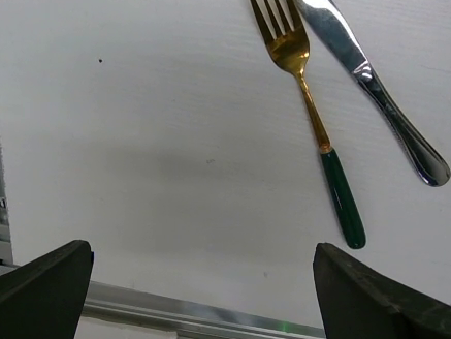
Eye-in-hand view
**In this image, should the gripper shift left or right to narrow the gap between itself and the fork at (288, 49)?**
Right

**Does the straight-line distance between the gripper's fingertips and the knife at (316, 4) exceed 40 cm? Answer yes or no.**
No

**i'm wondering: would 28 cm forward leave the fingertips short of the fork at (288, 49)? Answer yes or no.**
No

